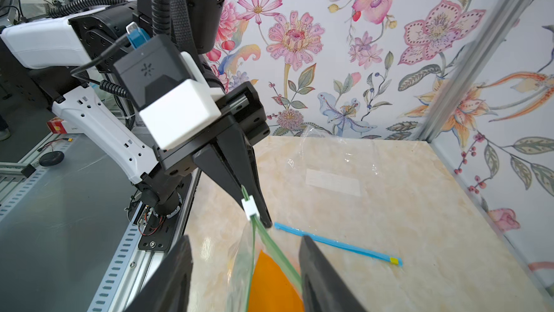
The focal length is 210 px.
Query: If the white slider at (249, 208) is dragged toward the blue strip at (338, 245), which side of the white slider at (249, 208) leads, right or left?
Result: right
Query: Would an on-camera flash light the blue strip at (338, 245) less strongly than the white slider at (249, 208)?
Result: yes
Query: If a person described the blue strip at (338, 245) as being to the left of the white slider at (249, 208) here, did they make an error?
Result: yes
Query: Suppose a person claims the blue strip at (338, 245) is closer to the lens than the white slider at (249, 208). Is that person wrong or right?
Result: wrong
